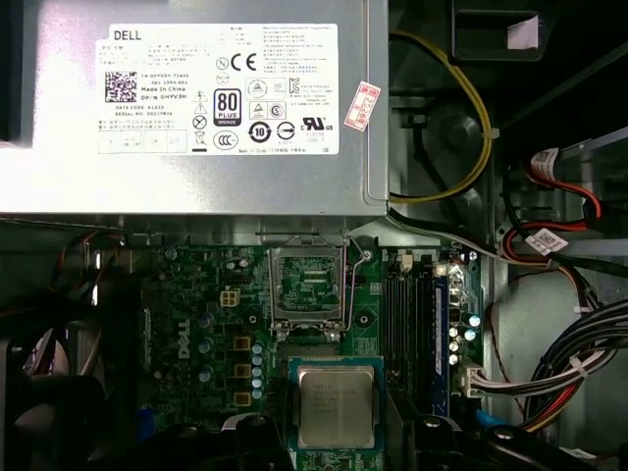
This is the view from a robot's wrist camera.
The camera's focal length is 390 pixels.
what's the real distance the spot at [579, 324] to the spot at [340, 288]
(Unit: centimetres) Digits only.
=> 13.8
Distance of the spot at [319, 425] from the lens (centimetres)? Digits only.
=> 14.6
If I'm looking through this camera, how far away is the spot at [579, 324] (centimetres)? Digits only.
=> 21.1
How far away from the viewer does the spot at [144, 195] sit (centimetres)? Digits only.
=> 12.2
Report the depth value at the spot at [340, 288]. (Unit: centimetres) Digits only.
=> 26.1
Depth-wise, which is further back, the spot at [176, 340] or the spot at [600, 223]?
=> spot at [176, 340]
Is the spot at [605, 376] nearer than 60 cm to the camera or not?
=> Yes.
